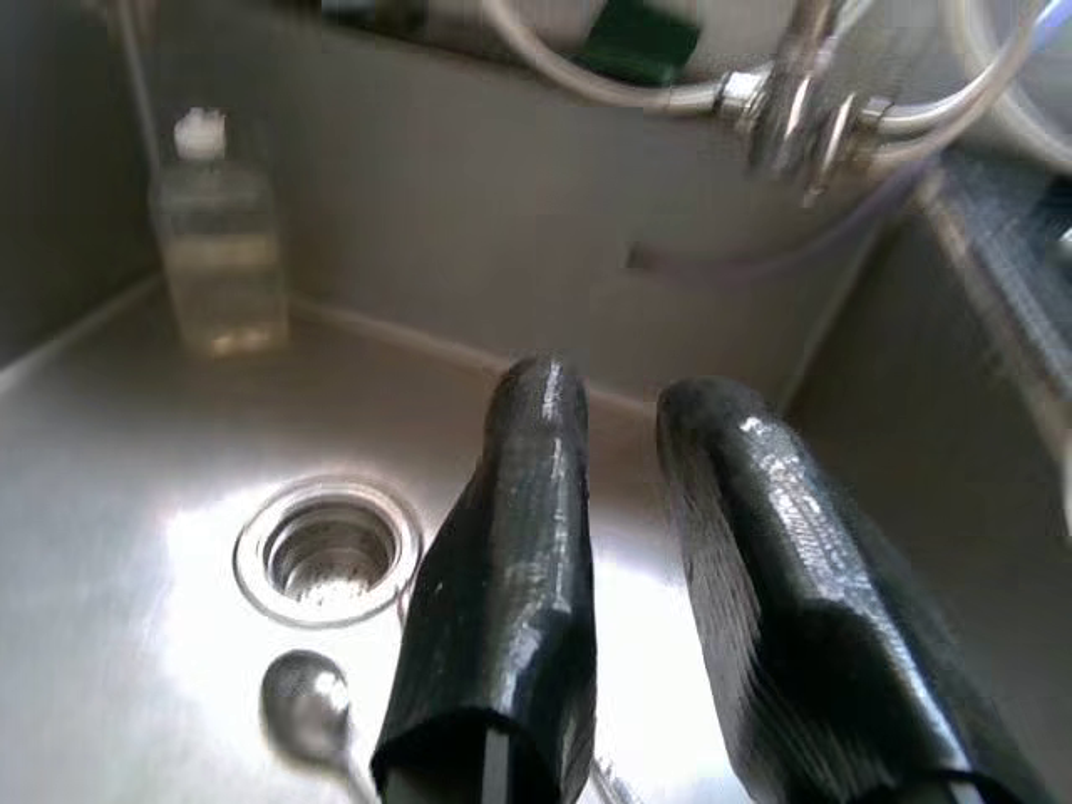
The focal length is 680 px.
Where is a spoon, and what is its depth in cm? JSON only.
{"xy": [309, 697], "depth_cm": 33.4}
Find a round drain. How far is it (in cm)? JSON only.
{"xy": [325, 550], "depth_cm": 41.4}
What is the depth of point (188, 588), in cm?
37.5
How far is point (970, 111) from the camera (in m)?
0.280
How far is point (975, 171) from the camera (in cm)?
36.4
